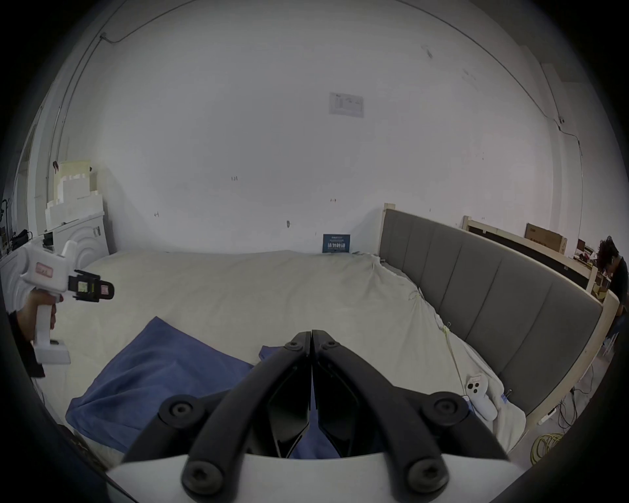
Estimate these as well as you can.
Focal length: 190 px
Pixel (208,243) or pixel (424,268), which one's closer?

pixel (424,268)

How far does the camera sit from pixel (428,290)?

61.5 centimetres

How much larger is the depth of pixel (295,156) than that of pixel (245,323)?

50.1 centimetres

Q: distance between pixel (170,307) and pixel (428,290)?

95.4 centimetres

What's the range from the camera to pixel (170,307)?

51.7 centimetres

